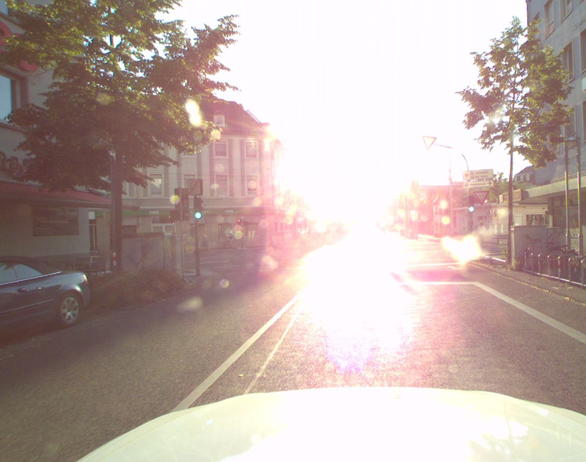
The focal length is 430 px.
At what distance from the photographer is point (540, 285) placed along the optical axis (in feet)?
32.6

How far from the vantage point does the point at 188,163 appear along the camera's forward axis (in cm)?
4211

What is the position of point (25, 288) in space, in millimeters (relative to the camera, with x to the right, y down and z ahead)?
(-4111, 891, 7511)

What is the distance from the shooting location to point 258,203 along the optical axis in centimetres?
4357

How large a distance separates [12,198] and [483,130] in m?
14.4

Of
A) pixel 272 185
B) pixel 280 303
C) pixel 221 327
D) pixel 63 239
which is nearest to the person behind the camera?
pixel 221 327

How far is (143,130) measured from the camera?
10.4 meters

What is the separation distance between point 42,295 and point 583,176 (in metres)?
16.3

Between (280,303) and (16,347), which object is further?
(280,303)

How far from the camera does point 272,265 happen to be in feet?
64.8

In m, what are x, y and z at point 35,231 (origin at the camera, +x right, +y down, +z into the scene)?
(-7.58, 0.01, 14.33)

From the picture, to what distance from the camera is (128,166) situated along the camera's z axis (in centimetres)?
1292

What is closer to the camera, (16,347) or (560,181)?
(16,347)

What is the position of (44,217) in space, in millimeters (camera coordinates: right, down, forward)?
(-7431, -411, 14512)

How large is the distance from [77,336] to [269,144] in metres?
37.7

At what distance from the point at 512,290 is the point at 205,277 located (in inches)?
403

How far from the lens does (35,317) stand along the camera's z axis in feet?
25.1

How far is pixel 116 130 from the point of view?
11.6m

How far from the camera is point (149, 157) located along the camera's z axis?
13.2 metres

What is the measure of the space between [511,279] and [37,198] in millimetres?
12702

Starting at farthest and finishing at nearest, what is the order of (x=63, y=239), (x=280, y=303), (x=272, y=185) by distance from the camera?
(x=272, y=185) → (x=63, y=239) → (x=280, y=303)

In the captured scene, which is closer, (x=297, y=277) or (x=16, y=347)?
(x=16, y=347)

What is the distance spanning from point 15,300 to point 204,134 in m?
5.81
